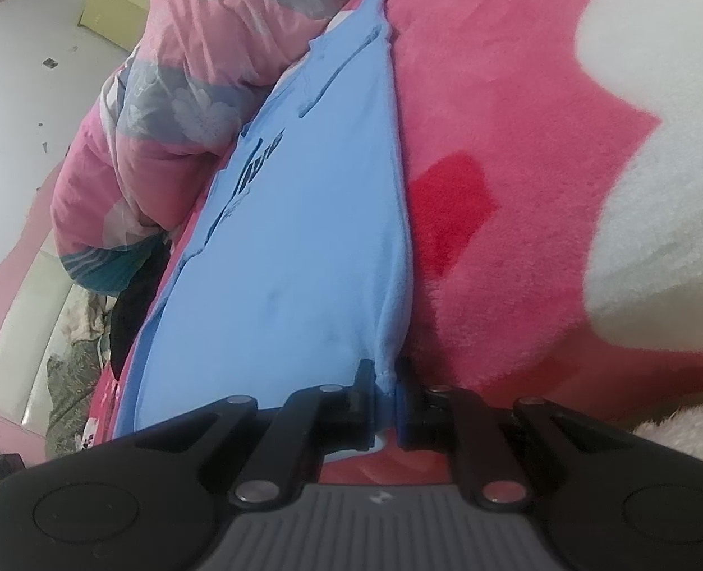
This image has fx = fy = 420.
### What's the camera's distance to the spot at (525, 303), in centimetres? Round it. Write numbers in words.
twelve centimetres

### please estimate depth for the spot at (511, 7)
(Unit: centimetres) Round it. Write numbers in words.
seventeen centimetres

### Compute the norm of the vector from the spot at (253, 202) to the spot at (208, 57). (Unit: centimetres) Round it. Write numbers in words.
thirty-six centimetres

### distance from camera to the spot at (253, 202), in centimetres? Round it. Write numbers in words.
thirty-nine centimetres

